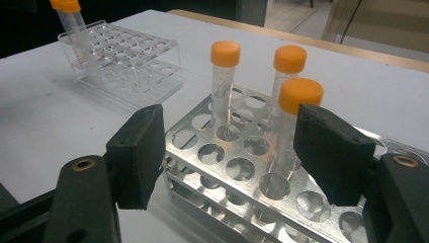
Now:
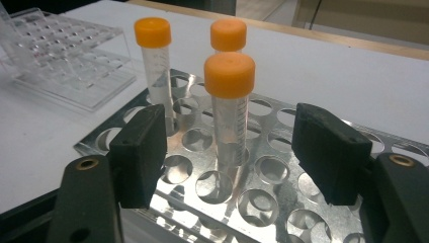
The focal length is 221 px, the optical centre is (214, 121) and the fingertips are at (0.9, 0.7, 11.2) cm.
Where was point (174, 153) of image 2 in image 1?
[238, 156]
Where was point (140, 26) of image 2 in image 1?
[216, 49]
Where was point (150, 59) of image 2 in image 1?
[216, 74]
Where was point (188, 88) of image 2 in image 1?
[243, 100]
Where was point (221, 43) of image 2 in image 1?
[284, 66]
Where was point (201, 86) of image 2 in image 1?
[255, 99]
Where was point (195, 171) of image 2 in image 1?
[257, 172]
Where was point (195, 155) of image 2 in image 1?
[256, 158]
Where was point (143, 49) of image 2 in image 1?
[214, 66]
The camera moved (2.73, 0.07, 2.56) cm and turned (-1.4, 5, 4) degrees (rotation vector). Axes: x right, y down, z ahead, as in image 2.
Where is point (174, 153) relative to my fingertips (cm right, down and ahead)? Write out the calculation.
Match in image 1: (238, 156)
Lens distortion: small
Corrected for the turn = (238, 156) rotated by (1.4, -5, -4) degrees = (221, 149)
Disparity in x = 221 − 174 = 47 px
Pixels from centre = 221 − 214 = 7 px
Depth = (focal length × move right − pixels from centre × move ahead) / disparity = (221 × 2.73 − 7 × 2.56) / 47 = (603.33 − 17.92) / 47 = 585.41 / 47 = 12.5 cm
Right of the camera = (x − centre x) × depth / focal length = (174 − 214) × 12.5 / 221 = -2.3 cm
Down from the camera = (y − centre y) × depth / focal length = (153 − 121) × 12.5 / 221 = 1.8 cm
Offset = (right, down, depth) − fingertips = (-2.3, 1.8, 12.5) − (0.9, 0.7, 11.2) = (-3.2, 1.1, 1.3) cm
Between the fingers? maybe
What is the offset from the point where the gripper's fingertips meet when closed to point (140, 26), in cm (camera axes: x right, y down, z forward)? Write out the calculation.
Match in image 1: (216, 49)
Lens distortion: small
Corrected for the turn = (216, 49) rotated by (1.4, -5, -4) degrees = (191, 43)
Disparity in x = 191 − 140 = 51 px
Pixels from centre = 191 − 214 = -23 px
Depth = (focal length × move right − pixels from centre × move ahead) / disparity = (221 × 2.73 − (-23) × 2.56) / 51 = (603.33 − (-58.88)) / 51 = 662.21 / 51 = 13.0 cm
Right of the camera = (x − centre x) × depth / focal length = (140 − 214) × 13.0 / 221 = -4.4 cm
Down from the camera = (y − centre y) × depth / focal length = (26 − 121) × 13.0 / 221 = -5.6 cm
Offset = (right, down, depth) − fingertips = (-4.4, -5.6, 13.0) − (0.9, 0.7, 11.2) = (-5.3, -6.3, 1.8) cm
Between the fingers? no
